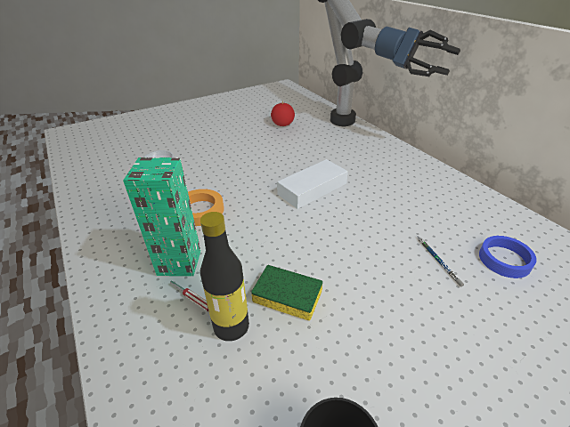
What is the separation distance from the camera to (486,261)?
0.687 m

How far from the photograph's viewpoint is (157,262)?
2.155 ft

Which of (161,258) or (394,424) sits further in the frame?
(161,258)

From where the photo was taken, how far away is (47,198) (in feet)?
7.204

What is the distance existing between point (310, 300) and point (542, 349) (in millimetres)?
369

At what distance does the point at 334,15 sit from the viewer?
40.89 inches

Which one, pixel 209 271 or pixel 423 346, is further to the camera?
pixel 423 346

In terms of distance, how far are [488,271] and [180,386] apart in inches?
22.97

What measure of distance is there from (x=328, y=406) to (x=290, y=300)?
0.207 meters

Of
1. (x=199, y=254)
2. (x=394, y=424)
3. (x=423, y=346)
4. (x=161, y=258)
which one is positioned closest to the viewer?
(x=394, y=424)

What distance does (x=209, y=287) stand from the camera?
1.617 ft

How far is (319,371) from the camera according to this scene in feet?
1.742

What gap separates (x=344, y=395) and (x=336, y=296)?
0.173 metres

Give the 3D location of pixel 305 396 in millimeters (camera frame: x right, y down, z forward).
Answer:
(28, 259, 503)

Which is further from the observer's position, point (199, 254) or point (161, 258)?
point (199, 254)

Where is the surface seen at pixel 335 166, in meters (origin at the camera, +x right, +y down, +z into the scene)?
(0.129, -0.120, 0.910)

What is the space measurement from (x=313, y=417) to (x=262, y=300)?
0.233 metres

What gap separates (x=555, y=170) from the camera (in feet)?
2.665

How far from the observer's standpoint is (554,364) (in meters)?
0.536

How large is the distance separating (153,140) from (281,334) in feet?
2.613

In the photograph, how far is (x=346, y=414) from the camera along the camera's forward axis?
418 mm

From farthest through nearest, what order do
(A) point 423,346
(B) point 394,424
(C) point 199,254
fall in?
(C) point 199,254
(A) point 423,346
(B) point 394,424

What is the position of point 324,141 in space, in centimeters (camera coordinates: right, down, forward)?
(12.3, -22.2, 110.0)
